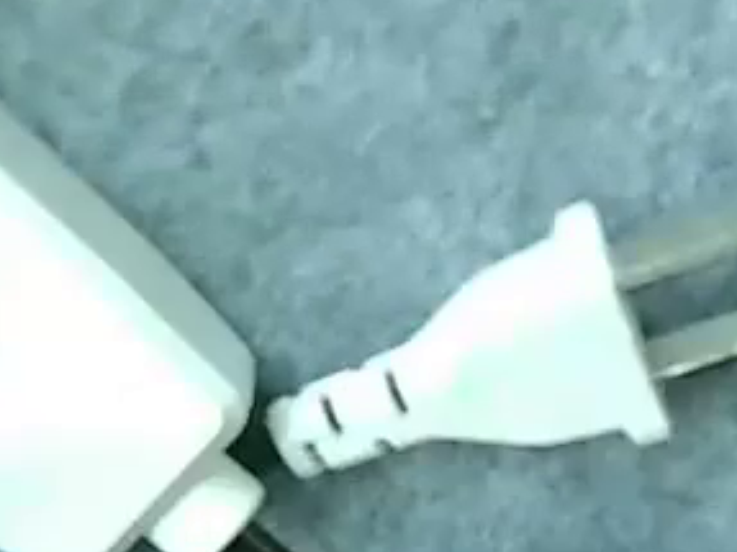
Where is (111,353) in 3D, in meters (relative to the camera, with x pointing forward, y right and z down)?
(0.114, -0.026, 0.008)

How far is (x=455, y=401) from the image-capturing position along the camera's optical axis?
12.5 centimetres

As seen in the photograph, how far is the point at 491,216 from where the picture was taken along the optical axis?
13.1cm

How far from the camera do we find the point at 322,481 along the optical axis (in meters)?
0.136

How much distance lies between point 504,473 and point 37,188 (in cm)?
6.2

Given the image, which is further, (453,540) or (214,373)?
(453,540)

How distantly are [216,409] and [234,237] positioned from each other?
2.3cm

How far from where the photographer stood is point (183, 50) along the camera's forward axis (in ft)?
0.419

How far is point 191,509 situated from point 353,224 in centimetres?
3.6

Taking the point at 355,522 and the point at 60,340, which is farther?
the point at 355,522

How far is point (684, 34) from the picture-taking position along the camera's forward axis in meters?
0.129

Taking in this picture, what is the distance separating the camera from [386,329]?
13.3 centimetres

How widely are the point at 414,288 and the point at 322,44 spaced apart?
0.094ft

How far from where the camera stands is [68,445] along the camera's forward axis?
0.382 ft

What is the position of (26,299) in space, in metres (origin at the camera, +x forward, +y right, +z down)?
(0.114, -0.034, 0.002)

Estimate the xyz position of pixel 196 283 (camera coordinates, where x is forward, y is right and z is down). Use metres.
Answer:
(0.133, -0.020, 0.001)

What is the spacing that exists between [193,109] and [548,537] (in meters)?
0.065

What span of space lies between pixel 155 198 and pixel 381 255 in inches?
1.02

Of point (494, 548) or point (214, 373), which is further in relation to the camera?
point (494, 548)

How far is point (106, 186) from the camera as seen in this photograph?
0.425 feet

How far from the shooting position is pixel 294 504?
0.450 feet
